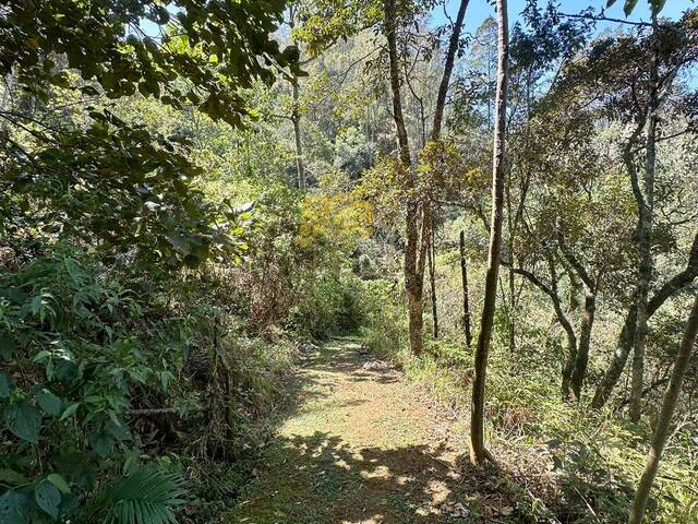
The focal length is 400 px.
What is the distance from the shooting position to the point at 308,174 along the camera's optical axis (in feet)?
82.2

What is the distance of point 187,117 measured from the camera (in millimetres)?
15031

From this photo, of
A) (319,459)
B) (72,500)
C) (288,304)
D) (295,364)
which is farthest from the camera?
(288,304)

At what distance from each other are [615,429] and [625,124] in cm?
422

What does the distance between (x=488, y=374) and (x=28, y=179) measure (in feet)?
13.1

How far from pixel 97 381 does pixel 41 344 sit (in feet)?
0.81

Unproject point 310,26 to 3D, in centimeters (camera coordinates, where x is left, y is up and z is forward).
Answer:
(54, 326, 555)

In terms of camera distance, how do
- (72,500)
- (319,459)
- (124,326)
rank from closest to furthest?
(72,500), (124,326), (319,459)

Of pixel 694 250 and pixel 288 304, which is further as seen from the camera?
pixel 288 304

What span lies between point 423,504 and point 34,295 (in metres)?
2.67

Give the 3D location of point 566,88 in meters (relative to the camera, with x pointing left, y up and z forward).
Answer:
(-2.93, 2.33, 5.38)

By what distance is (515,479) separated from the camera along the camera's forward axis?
9.32 feet

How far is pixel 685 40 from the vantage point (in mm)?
4438

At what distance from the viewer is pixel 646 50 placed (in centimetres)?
484

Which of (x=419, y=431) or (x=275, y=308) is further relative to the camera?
(x=275, y=308)

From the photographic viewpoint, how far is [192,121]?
12312 millimetres

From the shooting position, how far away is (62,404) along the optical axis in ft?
3.76

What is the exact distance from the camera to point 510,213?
19.6 ft

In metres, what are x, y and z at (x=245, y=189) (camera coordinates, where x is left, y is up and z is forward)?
(1.85, 1.30, 7.17)

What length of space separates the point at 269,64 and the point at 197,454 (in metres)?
2.81

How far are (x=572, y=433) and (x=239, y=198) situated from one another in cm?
568

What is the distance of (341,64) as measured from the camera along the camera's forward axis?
2627cm

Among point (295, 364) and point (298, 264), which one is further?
point (298, 264)
